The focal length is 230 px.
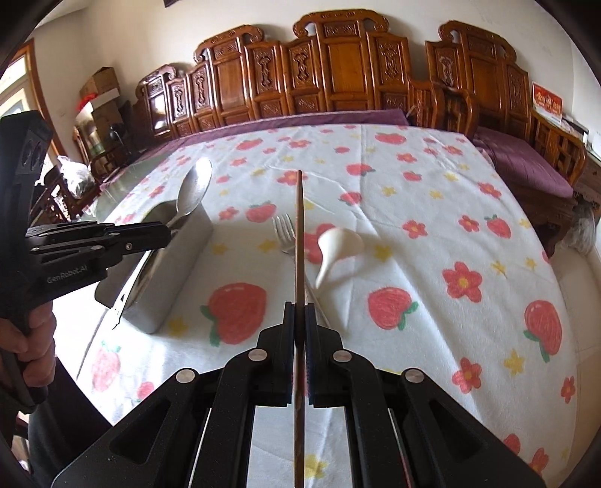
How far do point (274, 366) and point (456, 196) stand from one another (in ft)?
1.261

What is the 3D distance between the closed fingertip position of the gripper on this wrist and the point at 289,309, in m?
0.021

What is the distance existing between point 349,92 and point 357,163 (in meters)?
0.908

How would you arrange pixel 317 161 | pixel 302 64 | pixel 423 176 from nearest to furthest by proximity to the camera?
1. pixel 423 176
2. pixel 317 161
3. pixel 302 64

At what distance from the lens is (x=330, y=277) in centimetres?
25.6

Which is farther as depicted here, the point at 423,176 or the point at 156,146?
the point at 156,146

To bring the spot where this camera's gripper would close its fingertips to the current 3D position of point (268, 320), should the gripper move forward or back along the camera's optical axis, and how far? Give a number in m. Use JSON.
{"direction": "forward", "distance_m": 0.104}

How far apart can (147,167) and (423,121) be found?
112.2 cm

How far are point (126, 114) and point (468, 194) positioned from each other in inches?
94.69

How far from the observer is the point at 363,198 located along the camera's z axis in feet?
1.119

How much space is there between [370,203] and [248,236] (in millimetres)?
187

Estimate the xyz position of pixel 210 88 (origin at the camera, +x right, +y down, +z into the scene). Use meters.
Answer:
(-0.583, -1.082, 1.150)

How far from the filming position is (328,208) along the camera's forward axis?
338 mm

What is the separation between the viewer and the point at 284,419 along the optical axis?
162 mm

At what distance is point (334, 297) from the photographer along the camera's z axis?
0.782ft

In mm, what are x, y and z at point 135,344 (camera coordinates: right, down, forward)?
(-213, 119, 229)

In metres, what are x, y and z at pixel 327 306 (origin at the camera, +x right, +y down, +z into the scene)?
(0.029, 0.054, 0.232)

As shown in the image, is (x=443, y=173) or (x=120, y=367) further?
(x=443, y=173)

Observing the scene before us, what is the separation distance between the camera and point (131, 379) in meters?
0.196

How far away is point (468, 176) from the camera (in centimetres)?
34.8

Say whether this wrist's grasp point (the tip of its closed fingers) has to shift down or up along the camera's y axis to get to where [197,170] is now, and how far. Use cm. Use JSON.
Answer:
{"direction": "up", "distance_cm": 10.4}

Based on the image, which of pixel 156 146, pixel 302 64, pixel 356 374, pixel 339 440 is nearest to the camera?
pixel 356 374

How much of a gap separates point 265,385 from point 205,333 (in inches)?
7.62

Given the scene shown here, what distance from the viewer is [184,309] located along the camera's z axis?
0.257 m

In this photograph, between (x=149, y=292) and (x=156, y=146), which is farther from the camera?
(x=156, y=146)

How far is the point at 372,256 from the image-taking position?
0.265 meters

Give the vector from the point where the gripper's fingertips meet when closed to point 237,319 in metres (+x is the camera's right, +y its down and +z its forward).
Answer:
(-0.068, 0.035, 0.110)
